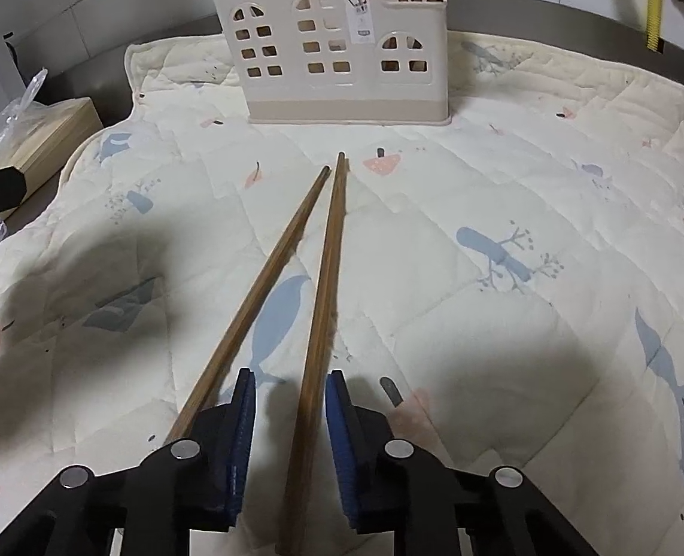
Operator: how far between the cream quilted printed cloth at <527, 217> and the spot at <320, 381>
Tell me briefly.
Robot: They're about 0.152 m apart.
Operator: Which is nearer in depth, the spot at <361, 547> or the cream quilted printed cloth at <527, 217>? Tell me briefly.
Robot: Going with the spot at <361, 547>.
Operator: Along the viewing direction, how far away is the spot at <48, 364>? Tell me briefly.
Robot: Depth: 0.155 m.
